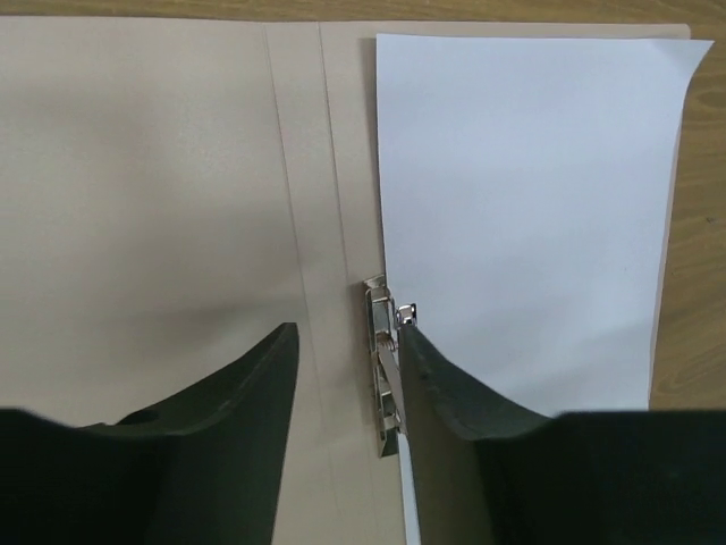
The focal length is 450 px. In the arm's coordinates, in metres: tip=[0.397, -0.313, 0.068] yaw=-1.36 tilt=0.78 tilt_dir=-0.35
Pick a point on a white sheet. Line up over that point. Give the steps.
White sheet: pixel (525, 150)
Spot straight below the gripper: (301, 300)
Gap right in the picture ≈ 0.120 m
Gap up in the picture ≈ 0.063 m
Picture right, in the arm's axes = (cos(yaw), sin(yaw)) = (cos(-1.36), sin(-1.36)) = (0.209, -0.978)
Picture up, in the arm's axes = (-sin(yaw), cos(yaw)) = (0.978, 0.209)
Move = gap right × picture right + gap up × picture up = 0.120 × (0.209, -0.978) + 0.063 × (0.978, 0.209) = (0.087, -0.104) m
New position = tip + move = (0.397, -0.313) + (0.087, -0.104) = (0.484, -0.417) m
Distance to move = √(0.087² + (-0.104)²) = 0.136 m
Lined up to begin with (within 0.02 m)? 0.136 ≥ 0.02, so no
